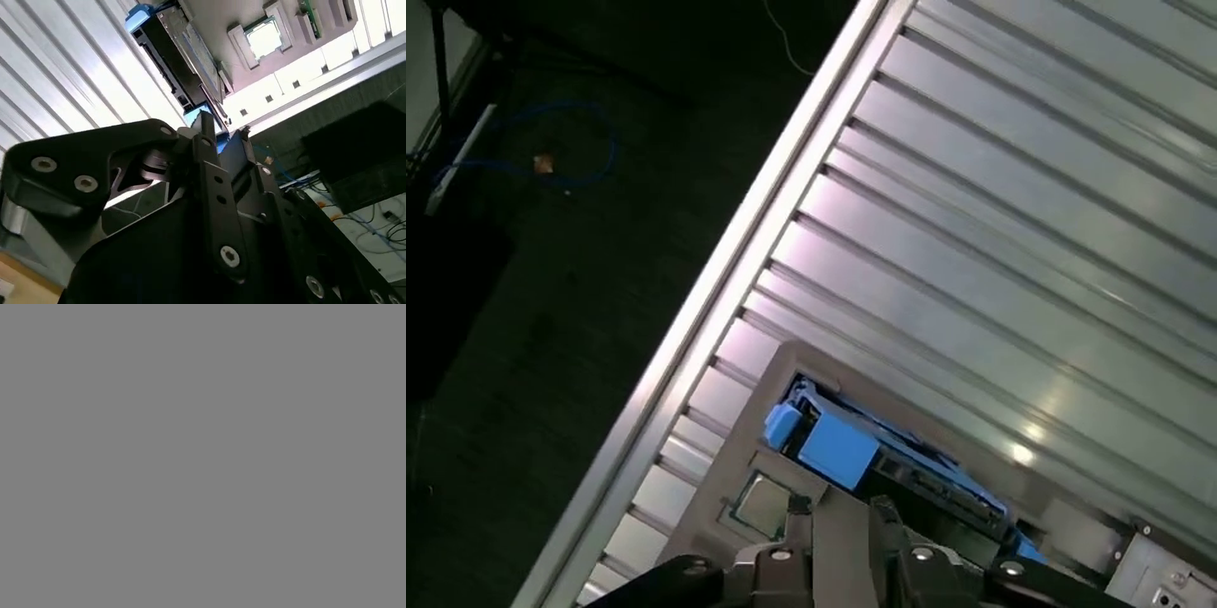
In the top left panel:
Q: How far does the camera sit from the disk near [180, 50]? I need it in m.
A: 0.173 meters
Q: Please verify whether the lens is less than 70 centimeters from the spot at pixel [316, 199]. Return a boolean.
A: False
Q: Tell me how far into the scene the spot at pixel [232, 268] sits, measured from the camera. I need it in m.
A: 0.061 meters
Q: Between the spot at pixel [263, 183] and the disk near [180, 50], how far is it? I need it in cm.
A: 11.3 centimeters
